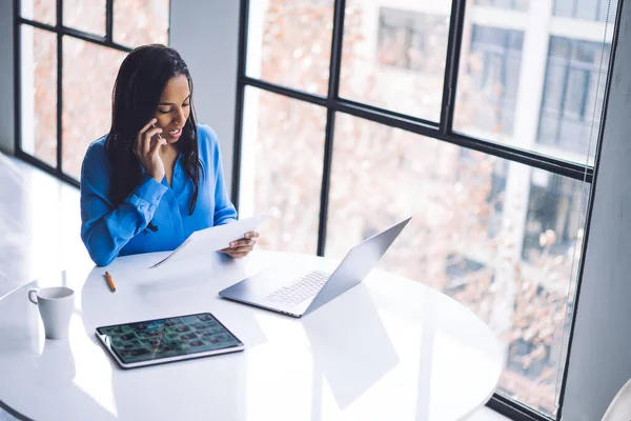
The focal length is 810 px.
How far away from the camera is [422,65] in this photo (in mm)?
2949

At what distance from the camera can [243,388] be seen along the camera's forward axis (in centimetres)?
150

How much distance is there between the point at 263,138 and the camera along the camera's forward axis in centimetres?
368

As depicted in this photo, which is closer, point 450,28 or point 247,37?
point 450,28

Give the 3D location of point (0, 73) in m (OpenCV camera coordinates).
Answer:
(-2.30, -1.00, 5.91)

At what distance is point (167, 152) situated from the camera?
2301 millimetres

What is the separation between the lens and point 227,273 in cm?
206

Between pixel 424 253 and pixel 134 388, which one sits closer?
pixel 134 388

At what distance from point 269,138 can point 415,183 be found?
2.84 feet

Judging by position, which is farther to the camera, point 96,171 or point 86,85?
point 86,85

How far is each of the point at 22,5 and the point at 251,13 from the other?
284 cm

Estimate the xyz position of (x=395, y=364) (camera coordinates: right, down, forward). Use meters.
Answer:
(0.16, 0.31, 1.63)

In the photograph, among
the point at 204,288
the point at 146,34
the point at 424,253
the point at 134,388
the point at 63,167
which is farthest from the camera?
the point at 63,167

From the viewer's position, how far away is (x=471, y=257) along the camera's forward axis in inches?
113

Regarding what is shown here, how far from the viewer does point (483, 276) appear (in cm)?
282

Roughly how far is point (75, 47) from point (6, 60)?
3.06ft

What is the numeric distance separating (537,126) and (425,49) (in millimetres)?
570

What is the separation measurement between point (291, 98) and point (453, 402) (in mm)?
2151

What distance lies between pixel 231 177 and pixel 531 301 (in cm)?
158

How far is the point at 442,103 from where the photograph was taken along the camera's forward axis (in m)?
2.79

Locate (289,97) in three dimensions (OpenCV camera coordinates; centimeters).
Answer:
(-11, -48, 344)

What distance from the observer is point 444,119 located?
2.79m

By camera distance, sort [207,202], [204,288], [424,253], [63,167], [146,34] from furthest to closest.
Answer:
1. [63,167]
2. [146,34]
3. [424,253]
4. [207,202]
5. [204,288]
